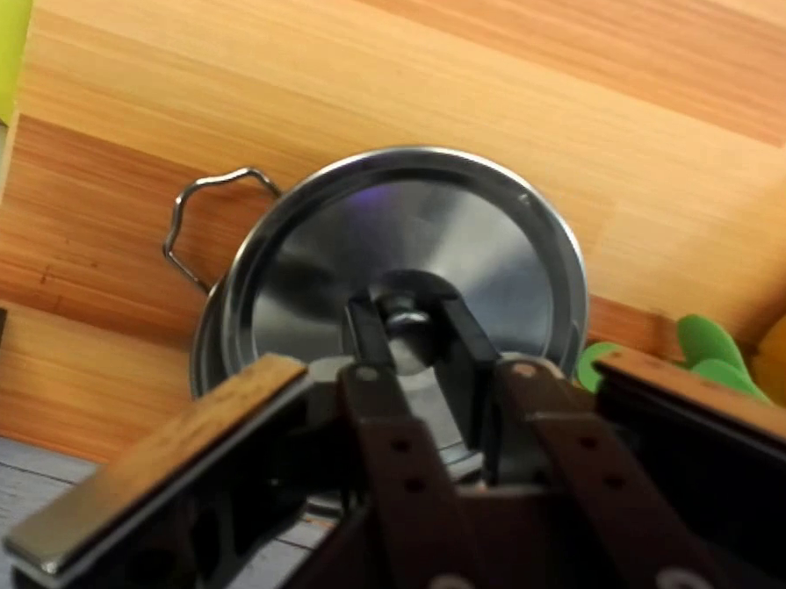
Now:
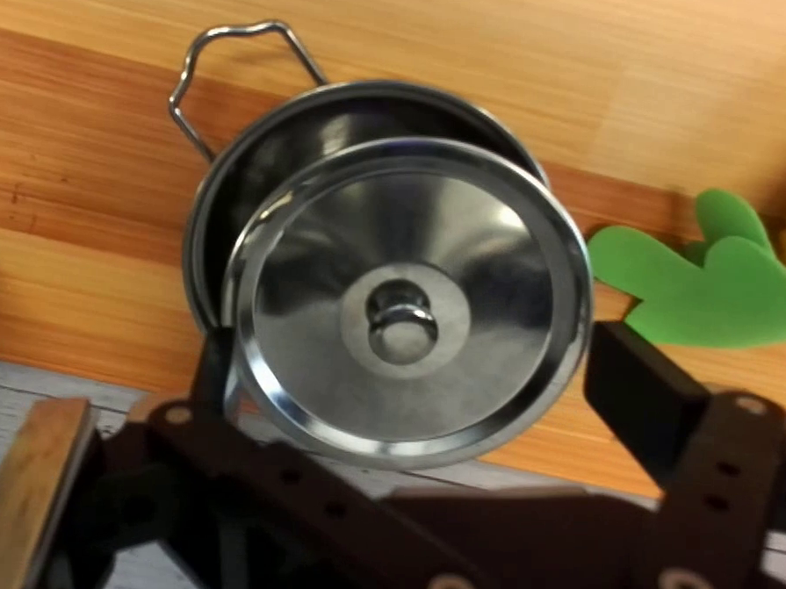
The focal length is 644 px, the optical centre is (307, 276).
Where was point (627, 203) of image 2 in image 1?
[615, 321]
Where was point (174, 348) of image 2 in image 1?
hidden
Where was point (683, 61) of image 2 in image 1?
[665, 201]
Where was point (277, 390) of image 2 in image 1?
hidden
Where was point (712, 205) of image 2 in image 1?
[692, 329]
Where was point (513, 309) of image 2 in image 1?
hidden
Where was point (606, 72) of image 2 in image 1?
[599, 205]
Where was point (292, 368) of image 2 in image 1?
hidden
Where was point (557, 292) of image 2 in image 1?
hidden
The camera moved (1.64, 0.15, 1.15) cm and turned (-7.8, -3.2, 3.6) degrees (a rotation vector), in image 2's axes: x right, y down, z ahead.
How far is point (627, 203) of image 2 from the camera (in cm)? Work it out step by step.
Same point in image 1: (615, 321)
Lens distortion: small
Corrected for the turn = (615, 321) rotated by (7.8, 3.2, -3.6) degrees = (661, 212)
Shift in x = 661 - 627 = 34 px
Pixels from centre = 661 - 307 = 354 px
Depth = (focal length · move right - pixels from centre · move ahead) / shift = (644 · 1.64 - 354 · 1.15) / 34 = (1056.16 - 407.1) / 34 = 649.06 / 34 = 19.1 cm
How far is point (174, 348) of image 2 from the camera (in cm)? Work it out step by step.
Same point in image 1: hidden, so can't triangulate
Estimated depth ≈ 21.7 cm
